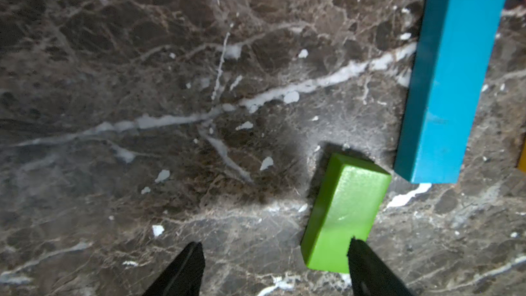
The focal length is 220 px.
Which way and how far, on each of its three axes, should the hand travel to reach the blue block near [462, 9]? Reply in plain English.

To get to the blue block near [462, 9]: 86 mm to the right, 88 mm up and 48 mm forward.

How much up-down offset separates the green block near [354, 186] from the TCP's approach line in the tool frame? Tell me briefly.

11 mm up in the wrist view.

From the camera, how far is the green block near [354, 186]? Tell me briefly.

Depth: 112 mm.

Align with the green block near [354, 186]: left or right? Tell me briefly.

Pretty sure it's right.

